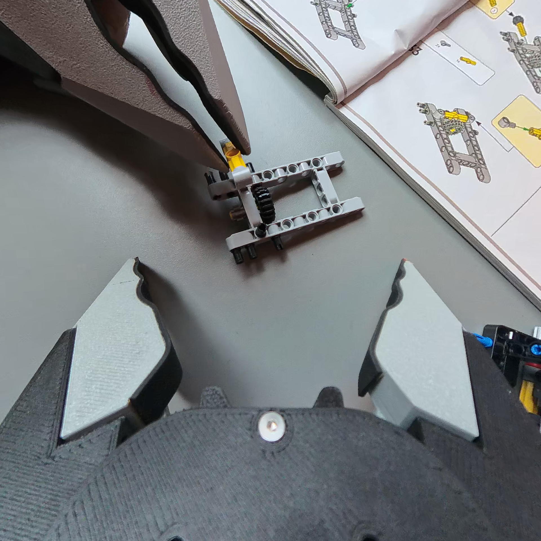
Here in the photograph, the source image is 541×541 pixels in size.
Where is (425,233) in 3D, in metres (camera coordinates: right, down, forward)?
(0.098, -0.024, 0.143)

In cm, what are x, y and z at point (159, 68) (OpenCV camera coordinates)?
(-7.7, -14.1, 15.8)

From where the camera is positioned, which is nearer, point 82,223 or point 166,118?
point 166,118

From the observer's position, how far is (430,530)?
37 mm

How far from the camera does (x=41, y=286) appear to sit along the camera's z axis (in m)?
0.136

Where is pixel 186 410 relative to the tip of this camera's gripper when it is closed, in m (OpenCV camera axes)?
(-0.019, 0.047, -0.100)

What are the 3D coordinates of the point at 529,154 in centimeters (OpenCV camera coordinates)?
(16.8, -7.5, 14.7)

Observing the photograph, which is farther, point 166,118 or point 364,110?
point 364,110

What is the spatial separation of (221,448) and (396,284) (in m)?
0.093

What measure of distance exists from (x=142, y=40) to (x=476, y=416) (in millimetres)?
265

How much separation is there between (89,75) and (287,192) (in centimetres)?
10.2

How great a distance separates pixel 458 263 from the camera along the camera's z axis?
0.461 ft

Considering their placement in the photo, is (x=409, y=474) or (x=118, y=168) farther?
(x=118, y=168)

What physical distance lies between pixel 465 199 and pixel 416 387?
0.453 ft

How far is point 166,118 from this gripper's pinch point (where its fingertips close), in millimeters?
88

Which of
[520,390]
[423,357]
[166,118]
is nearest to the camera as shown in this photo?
[423,357]

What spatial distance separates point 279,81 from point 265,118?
0.102 feet

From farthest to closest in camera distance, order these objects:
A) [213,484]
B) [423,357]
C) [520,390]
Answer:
[520,390] → [423,357] → [213,484]

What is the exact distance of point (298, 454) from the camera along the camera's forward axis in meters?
0.046

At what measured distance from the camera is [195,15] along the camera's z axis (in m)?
0.082

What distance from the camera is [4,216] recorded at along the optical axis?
0.142 m

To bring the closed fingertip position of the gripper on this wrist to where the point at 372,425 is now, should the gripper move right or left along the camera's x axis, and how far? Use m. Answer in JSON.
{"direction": "right", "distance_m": 0.023}

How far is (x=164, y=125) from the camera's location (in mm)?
92

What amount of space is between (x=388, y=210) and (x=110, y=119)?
0.194 m

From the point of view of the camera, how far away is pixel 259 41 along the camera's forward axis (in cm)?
16.3

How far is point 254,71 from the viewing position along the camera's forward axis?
159 mm

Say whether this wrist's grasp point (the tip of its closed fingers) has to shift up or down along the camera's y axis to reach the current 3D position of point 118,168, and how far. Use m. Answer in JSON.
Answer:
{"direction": "up", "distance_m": 0.052}
